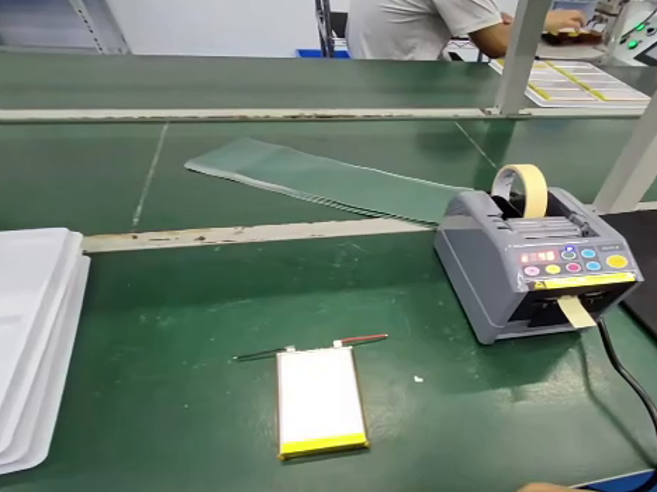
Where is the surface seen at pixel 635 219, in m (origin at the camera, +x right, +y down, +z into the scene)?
(0.441, -0.057, 0.583)

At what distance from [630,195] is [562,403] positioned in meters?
0.408

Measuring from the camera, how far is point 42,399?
37.6 centimetres

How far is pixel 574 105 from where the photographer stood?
975mm

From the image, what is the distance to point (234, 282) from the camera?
1.651ft

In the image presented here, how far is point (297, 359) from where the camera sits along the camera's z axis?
0.381 meters

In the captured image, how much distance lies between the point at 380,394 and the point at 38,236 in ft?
1.272

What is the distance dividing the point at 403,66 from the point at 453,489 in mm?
1558

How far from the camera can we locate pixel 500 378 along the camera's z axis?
361mm

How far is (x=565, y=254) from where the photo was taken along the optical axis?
1.044 ft

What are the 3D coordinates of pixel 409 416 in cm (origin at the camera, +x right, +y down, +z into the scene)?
(6.4, 18.6, 33.4)

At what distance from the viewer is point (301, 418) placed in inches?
12.90

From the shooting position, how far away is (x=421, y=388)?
0.357 metres

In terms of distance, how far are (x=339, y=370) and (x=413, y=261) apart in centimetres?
21.5

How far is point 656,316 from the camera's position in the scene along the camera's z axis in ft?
1.295

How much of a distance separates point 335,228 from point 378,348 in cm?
24.2

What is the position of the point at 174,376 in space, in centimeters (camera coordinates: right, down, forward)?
(-13.2, 15.1, 39.8)

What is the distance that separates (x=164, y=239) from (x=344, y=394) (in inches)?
13.69
